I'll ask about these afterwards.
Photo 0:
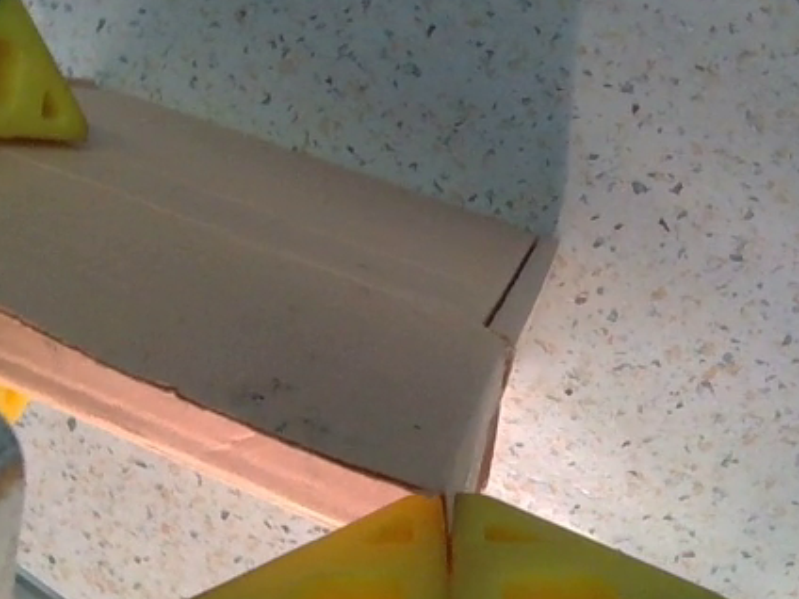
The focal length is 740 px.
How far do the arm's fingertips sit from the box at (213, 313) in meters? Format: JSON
{"result_m": 0.044}
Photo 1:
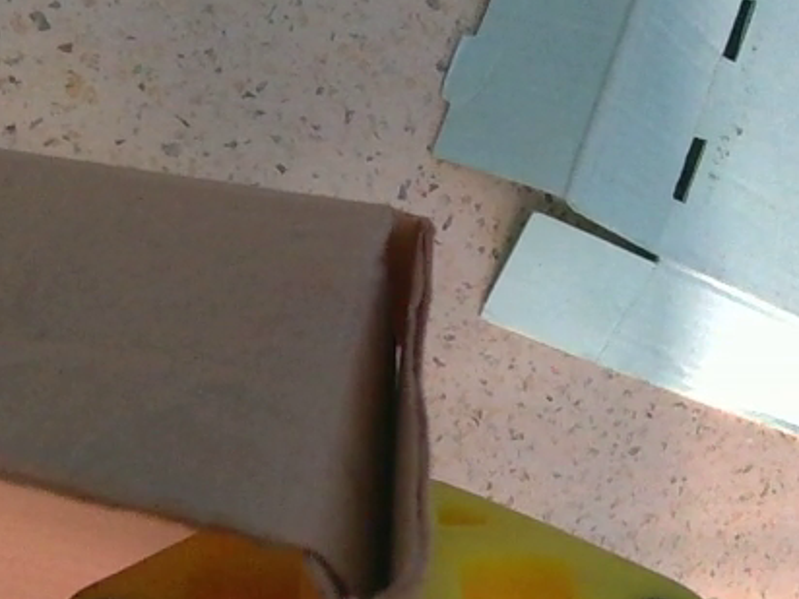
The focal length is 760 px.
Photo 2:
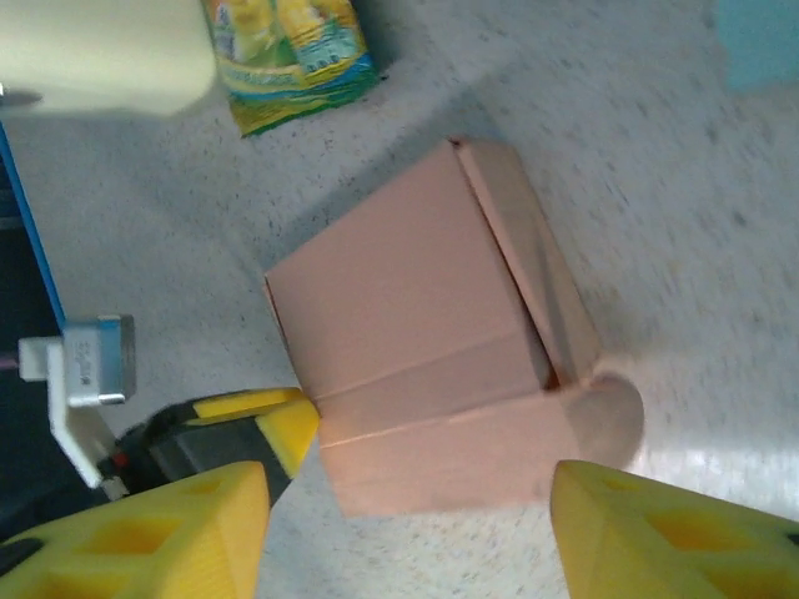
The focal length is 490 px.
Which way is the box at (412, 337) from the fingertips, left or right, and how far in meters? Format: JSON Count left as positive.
{"left_m": -0.003}
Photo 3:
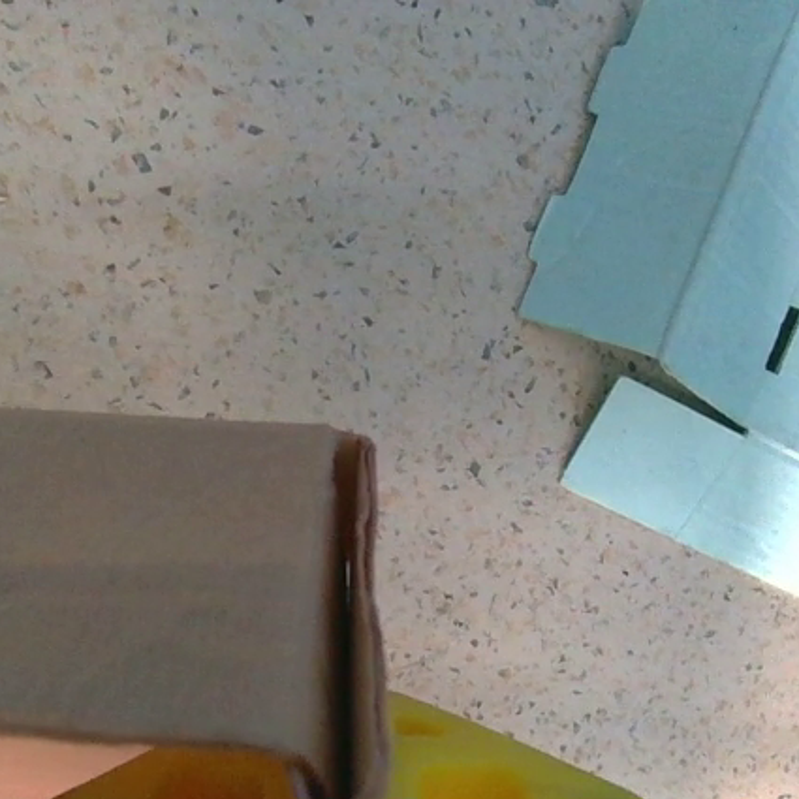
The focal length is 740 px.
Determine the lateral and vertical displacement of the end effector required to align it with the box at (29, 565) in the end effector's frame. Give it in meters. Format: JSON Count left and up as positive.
{"left_m": 0.030, "up_m": 0.033}
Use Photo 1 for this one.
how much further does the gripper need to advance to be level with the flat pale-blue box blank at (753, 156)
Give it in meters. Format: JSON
{"result_m": 0.153}
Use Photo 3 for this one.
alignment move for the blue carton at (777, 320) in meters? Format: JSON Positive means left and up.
{"left_m": -0.124, "up_m": 0.016}
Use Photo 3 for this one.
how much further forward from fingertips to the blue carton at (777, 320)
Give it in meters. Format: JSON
{"result_m": 0.134}
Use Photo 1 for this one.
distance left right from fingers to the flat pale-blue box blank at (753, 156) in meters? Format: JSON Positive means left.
{"left_m": -0.117}
